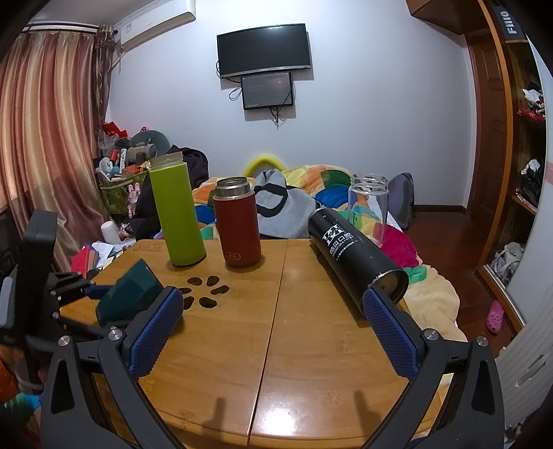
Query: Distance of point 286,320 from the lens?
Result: 22 centimetres.
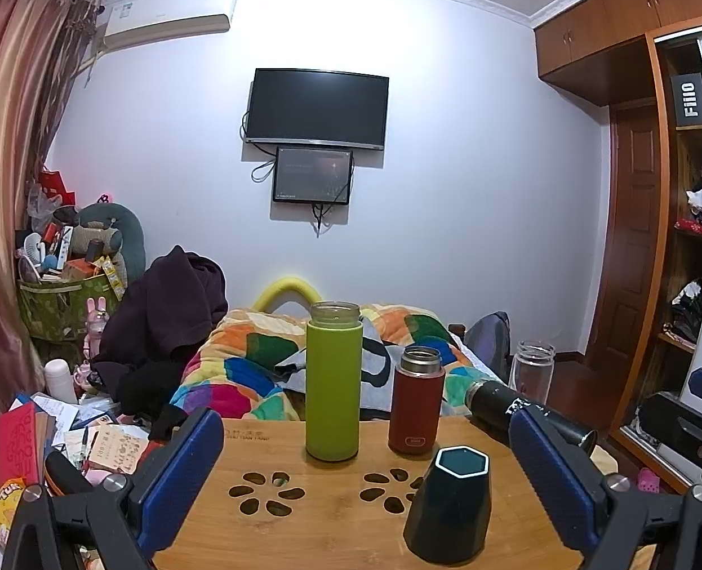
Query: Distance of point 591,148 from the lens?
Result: 198 centimetres.
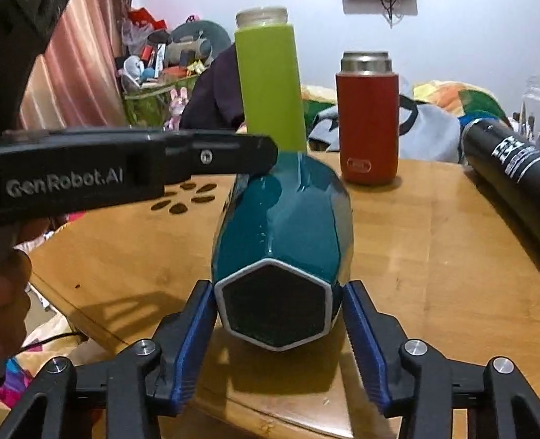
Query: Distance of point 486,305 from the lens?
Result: 14 centimetres.
